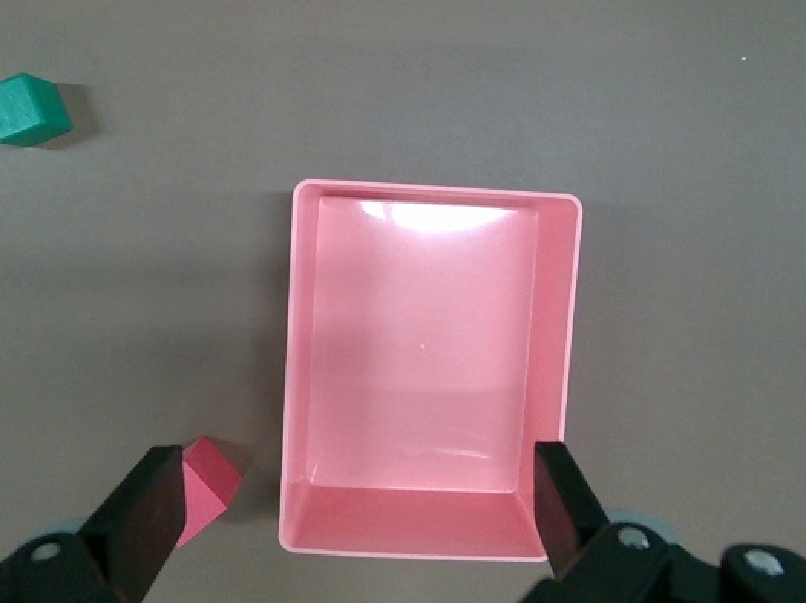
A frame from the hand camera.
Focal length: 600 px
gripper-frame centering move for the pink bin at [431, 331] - right 47 millimeters / down 83 millimeters
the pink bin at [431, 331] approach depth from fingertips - 421 millimeters
